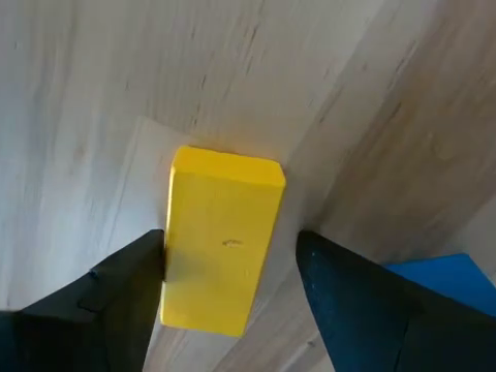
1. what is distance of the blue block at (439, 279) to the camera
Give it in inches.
3.7
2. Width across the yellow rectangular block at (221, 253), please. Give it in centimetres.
2.8
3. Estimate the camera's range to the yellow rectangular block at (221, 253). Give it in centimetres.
9.0
